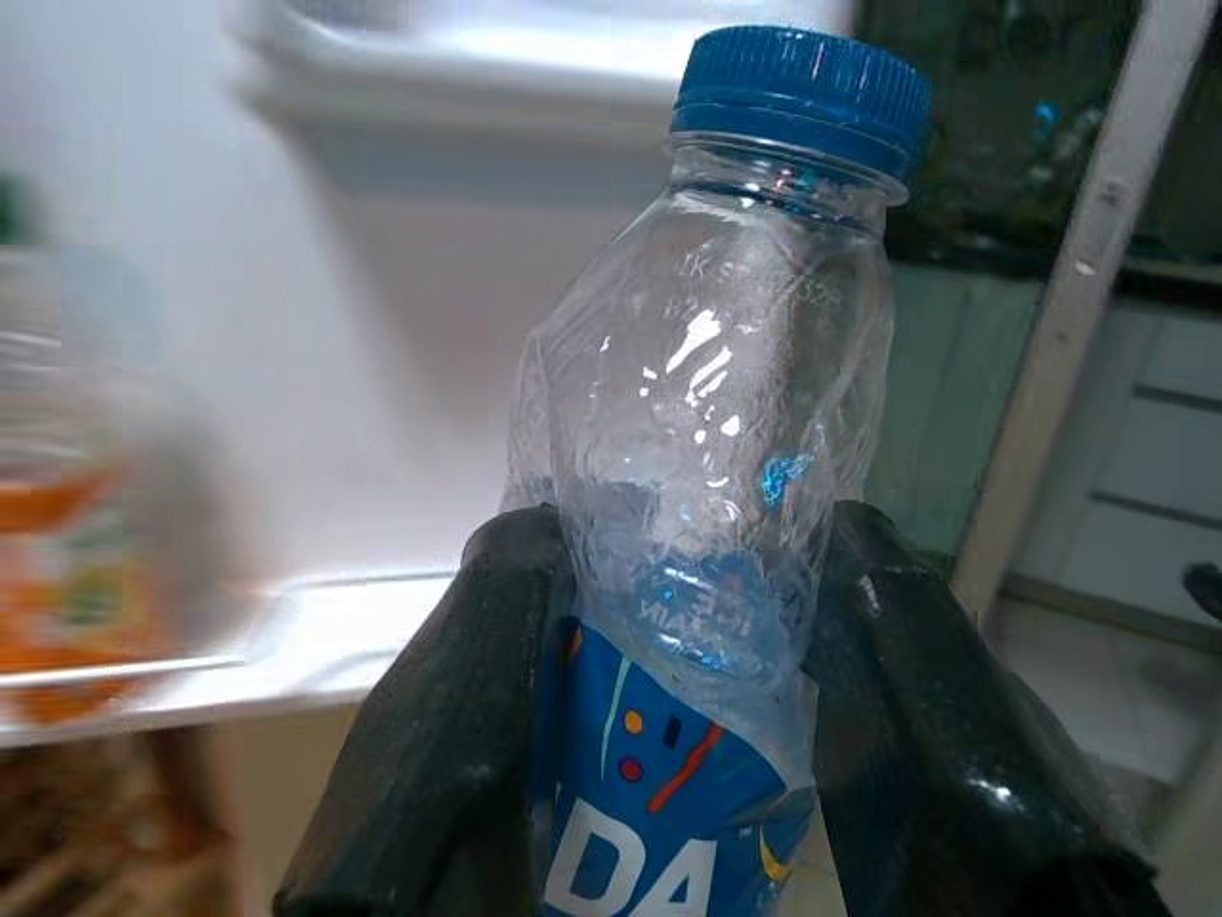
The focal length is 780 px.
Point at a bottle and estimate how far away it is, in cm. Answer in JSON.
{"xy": [697, 409], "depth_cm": 7.9}
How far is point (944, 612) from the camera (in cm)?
6.9
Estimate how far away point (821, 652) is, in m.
0.080
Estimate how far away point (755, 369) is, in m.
0.078
